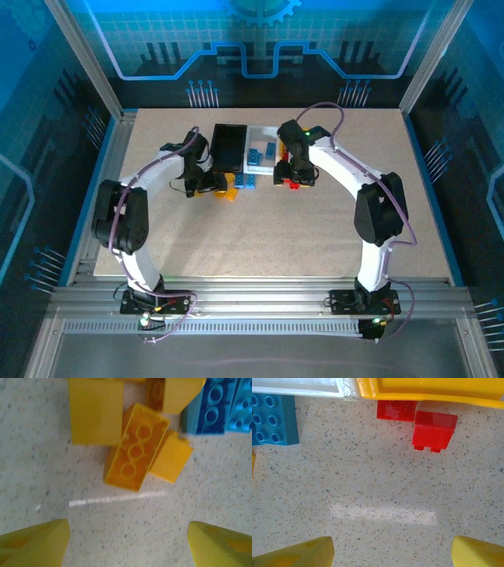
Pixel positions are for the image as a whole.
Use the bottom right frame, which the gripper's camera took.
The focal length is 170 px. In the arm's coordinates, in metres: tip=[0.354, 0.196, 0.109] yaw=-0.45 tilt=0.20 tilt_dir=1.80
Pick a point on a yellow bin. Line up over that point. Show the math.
Yellow bin: at (436, 390)
Going straight down, the gripper lands at: (402, 487)
Error right in the picture ≈ 0.025 m
Error up in the picture ≈ 0.089 m
Picture right, in the arm's axes = (cos(yaw), sin(yaw)) = (cos(-0.45), sin(-0.45)) = (0.900, -0.435)
Picture up, in the arm's axes = (-sin(yaw), cos(yaw)) = (0.435, 0.900)
Move = error right × picture right + error up × picture up = 0.025 × (0.900, -0.435) + 0.089 × (0.435, 0.900) = (0.061, 0.069) m
New position = tip + move = (0.354, 0.196) + (0.061, 0.069) = (0.415, 0.265) m
Length of the move = √(0.061² + 0.069²) = 0.092 m
Lined up before the move (within 0.02 m)? 0.092 ≥ 0.02, so no
